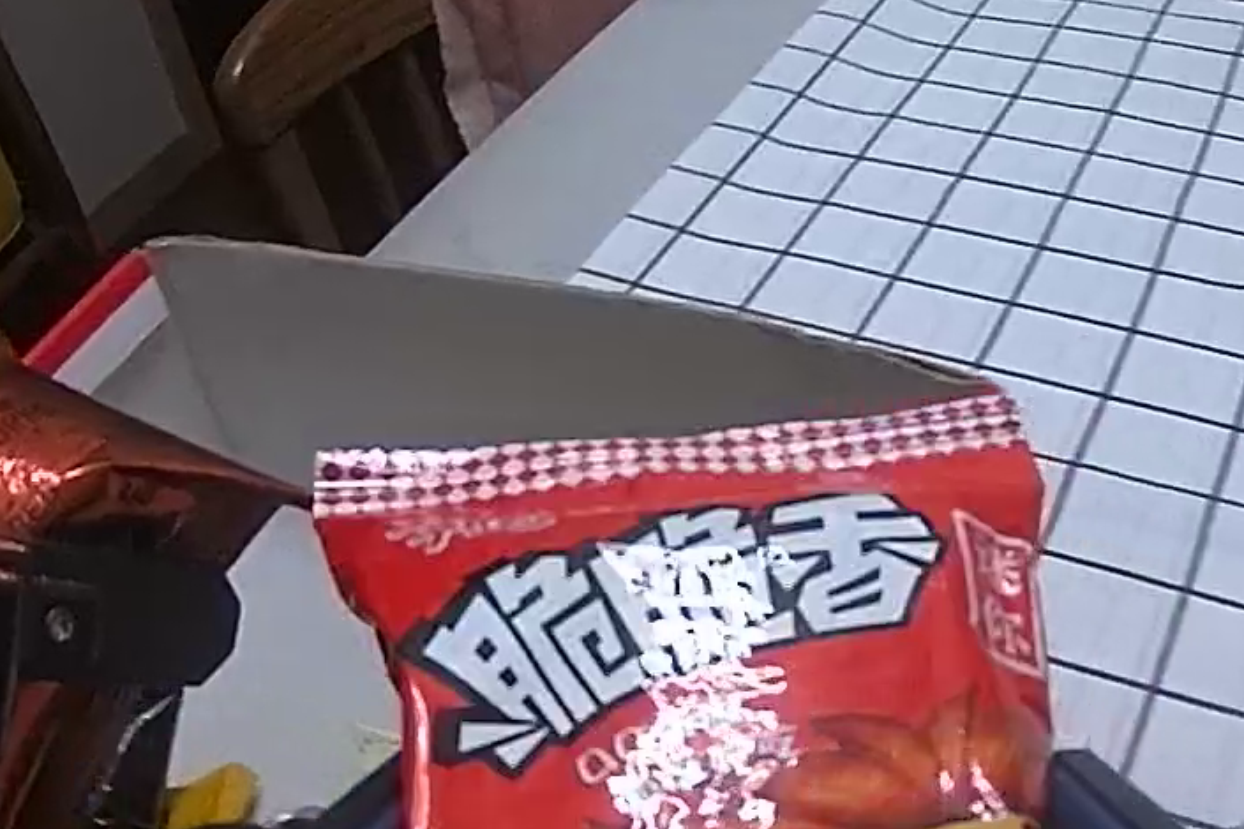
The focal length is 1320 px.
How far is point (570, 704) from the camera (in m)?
0.13
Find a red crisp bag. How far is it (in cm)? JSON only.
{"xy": [715, 695], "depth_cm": 13.4}
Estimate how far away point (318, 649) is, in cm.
40.0
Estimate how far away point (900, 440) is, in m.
0.16
